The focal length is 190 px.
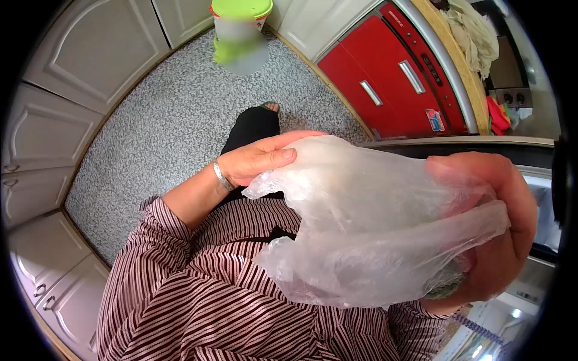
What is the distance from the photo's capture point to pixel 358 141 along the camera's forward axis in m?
1.039

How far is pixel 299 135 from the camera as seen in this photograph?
0.282m

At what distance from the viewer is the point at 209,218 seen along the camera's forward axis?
363mm

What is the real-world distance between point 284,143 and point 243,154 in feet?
0.209

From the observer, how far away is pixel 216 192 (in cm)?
29.0

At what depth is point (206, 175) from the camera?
279 mm

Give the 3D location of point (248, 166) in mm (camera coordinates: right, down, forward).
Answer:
(-50, -22, 259)

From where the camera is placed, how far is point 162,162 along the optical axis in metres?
0.757

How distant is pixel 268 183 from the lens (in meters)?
0.231

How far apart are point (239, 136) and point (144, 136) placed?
2.133 feet

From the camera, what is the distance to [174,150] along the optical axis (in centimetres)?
77.3

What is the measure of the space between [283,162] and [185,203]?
175mm

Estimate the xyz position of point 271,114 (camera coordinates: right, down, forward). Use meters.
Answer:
(-0.036, -0.192, 0.508)

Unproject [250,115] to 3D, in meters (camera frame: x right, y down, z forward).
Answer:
(-0.089, -0.176, 0.465)

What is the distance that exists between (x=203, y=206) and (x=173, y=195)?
0.057 metres

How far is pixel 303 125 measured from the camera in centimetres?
93.6
